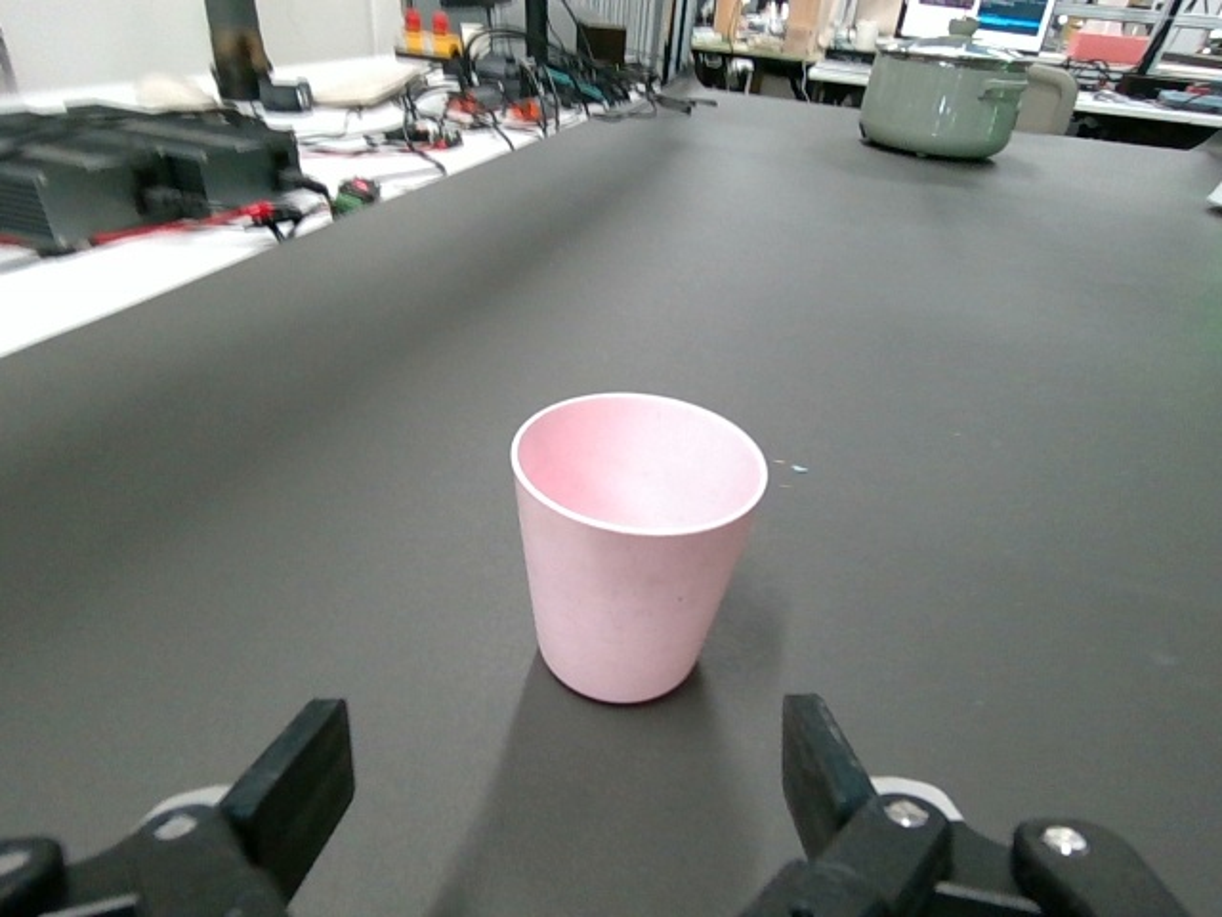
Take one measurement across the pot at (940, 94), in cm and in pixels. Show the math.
Physical span ≈ 23.2 cm
Edge pixels: (872, 67), (1017, 108)
Apparent span = sqrt((1017 - 872)^2 + (108 - 67)^2) = 151 px
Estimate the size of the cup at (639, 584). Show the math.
Physical span ≈ 10.1 cm
Edge pixels: (639, 394), (639, 702)
Apparent span = 702 - 394 = 308 px
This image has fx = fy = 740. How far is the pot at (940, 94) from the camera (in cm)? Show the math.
Depth = focal length * physical span / apparent span = 740 * 23.2 / 151 = 113.7 cm
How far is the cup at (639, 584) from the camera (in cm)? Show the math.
Depth = focal length * physical span / apparent span = 740 * 10.1 / 308 = 24.3 cm
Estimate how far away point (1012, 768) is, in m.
0.24
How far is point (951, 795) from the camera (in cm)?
22.6
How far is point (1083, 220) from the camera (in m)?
0.90
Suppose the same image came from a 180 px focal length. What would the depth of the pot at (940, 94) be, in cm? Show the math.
Depth = focal length * physical span / apparent span = 180 * 23.2 / 151 = 27.7 cm
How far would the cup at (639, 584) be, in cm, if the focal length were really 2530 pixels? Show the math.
Depth = focal length * physical span / apparent span = 2530 * 10.1 / 308 = 83.0 cm
